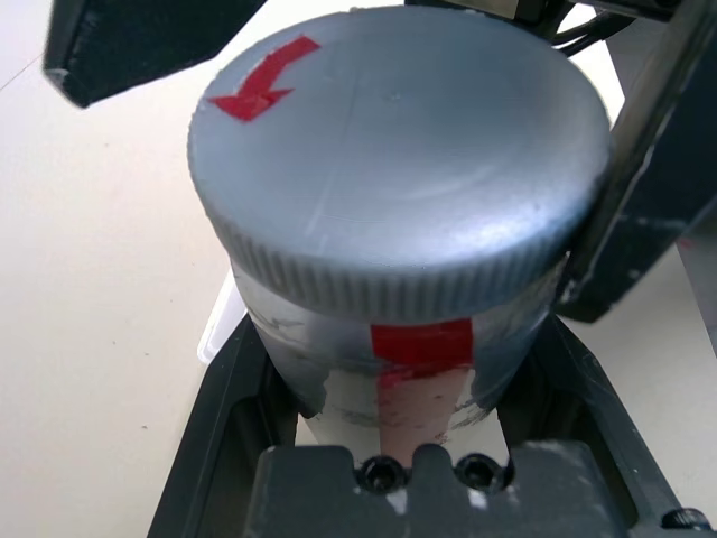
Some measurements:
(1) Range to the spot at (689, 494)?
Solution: Somewhere near 20.6 centimetres.
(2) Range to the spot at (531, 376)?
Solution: Somewhere near 8.9 centimetres.
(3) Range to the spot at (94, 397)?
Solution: Somewhere near 23.8 centimetres.
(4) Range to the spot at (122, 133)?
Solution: Somewhere near 38.6 centimetres.
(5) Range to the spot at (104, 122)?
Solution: Somewhere near 39.8 centimetres.
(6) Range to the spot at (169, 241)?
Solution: Somewhere near 30.7 centimetres.
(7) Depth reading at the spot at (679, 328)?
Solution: Depth: 25.9 centimetres.
